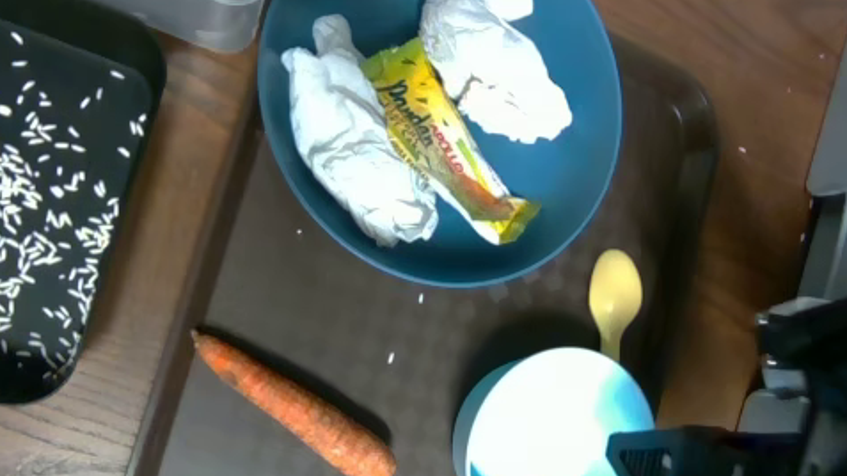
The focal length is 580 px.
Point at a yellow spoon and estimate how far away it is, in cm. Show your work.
Location: (615, 281)
Opposite edges: (590, 304), (640, 304)
Span in the image = 640 − 590 = 50 px
Physical span ≈ 3.4 cm
Distance from the camera = focal length × physical span ÷ span in the image = 580 × 3.4 ÷ 50 = 39.4 cm
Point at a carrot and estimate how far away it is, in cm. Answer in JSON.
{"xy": [324, 427], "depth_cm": 30.4}
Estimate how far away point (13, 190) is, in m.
0.285
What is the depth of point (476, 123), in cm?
34.5
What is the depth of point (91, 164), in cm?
29.5
